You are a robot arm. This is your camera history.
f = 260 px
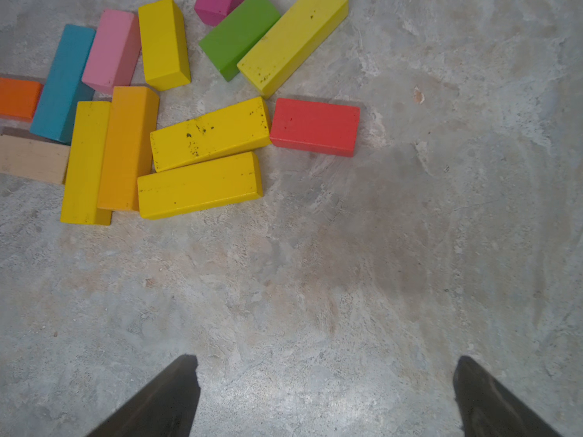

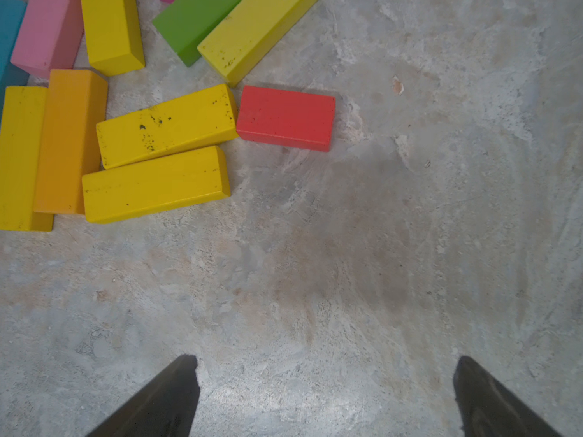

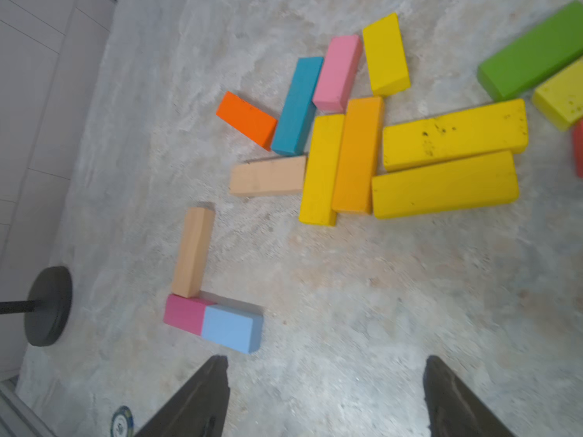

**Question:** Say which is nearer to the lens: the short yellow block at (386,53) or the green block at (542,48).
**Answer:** green block

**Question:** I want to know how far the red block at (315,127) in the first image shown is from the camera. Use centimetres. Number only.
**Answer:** 18.5

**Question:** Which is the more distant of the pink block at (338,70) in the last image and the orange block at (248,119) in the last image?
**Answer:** orange block

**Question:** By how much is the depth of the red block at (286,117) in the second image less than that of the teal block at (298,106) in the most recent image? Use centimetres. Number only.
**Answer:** 8.5

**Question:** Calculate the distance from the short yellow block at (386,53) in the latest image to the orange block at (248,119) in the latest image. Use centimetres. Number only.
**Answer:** 15.1

